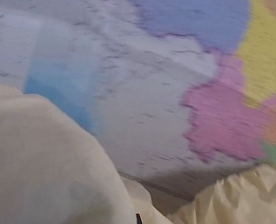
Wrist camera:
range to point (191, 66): 266 millimeters
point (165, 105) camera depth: 278 millimeters
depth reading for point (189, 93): 274 millimeters
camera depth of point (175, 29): 254 millimeters
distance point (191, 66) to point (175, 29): 43 millimeters
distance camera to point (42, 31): 256 millimeters
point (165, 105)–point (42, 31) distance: 159 millimeters
